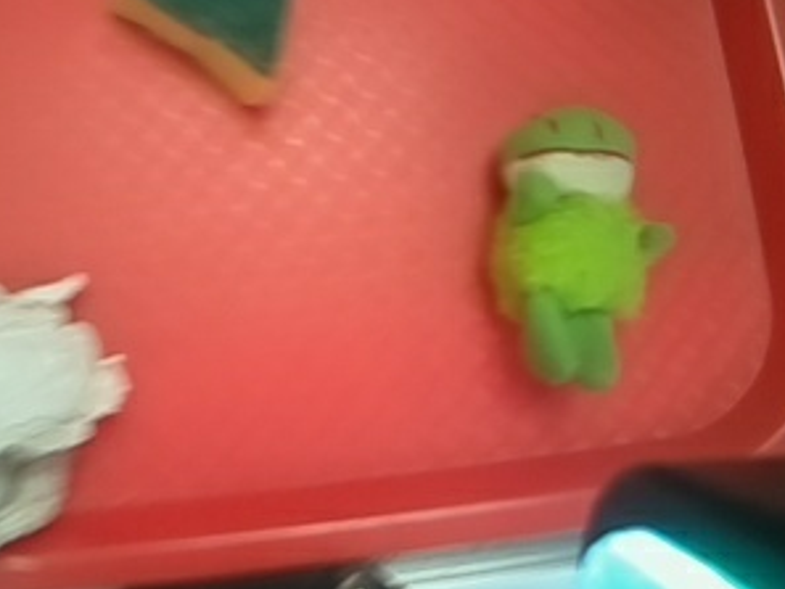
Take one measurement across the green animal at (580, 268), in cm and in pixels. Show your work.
Actual size ≈ 7.1 cm
Edge pixels: (571, 382), (594, 111)
Size in the image = √((594 − 571)² + (382 − 111)²) = 272 px
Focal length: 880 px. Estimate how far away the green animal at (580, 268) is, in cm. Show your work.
Depth = focal length × actual size ÷ size in the image = 880 × 7.1 ÷ 272 = 23.0 cm
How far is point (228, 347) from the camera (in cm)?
24.4
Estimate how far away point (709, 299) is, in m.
0.253
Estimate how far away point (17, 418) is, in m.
0.219
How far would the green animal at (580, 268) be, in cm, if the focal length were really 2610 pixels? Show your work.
Depth = focal length × actual size ÷ size in the image = 2610 × 7.1 ÷ 272 = 68.1 cm
